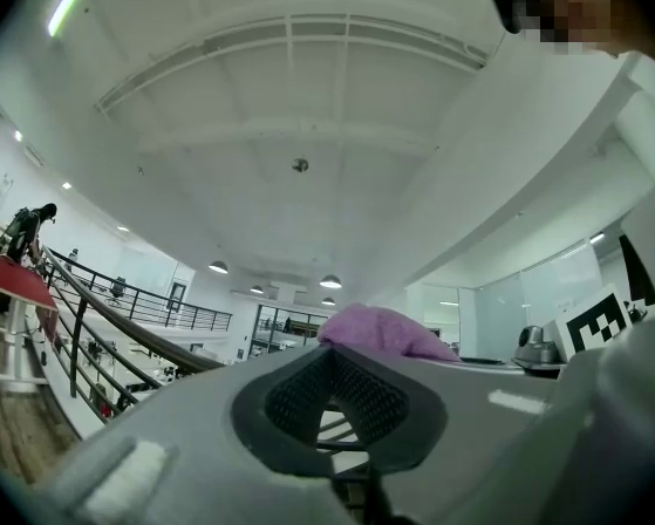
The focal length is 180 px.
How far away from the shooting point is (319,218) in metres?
3.949

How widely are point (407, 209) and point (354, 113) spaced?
1.843 m

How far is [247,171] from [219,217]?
2109 mm

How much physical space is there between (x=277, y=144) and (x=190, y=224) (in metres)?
3.707

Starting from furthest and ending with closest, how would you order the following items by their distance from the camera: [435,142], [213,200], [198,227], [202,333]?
[202,333]
[198,227]
[213,200]
[435,142]

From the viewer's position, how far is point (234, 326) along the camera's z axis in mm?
7436

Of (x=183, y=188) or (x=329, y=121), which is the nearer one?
(x=329, y=121)

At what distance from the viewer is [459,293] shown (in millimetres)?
3132

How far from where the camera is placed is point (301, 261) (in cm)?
609.5

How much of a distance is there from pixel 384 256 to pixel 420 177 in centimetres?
201.3

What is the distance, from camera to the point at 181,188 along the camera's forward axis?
337.9 centimetres

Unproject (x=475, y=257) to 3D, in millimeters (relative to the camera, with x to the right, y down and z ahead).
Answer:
(3189, -103, 3174)

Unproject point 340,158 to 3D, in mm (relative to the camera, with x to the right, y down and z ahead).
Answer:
(199, -1618, 2517)

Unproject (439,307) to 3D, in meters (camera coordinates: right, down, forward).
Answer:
(4.939, 2.006, 6.915)

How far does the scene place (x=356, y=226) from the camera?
399.4 cm

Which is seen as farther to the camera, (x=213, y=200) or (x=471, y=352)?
(x=213, y=200)

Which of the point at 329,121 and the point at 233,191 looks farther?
the point at 233,191

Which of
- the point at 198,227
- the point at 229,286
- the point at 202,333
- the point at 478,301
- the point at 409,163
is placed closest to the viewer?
the point at 409,163

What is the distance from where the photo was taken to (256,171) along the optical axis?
2935mm

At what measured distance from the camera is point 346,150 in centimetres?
236.9

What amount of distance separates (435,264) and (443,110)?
1.889 m

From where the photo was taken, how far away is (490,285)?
2700mm

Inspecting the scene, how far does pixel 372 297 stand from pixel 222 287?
607.9 centimetres
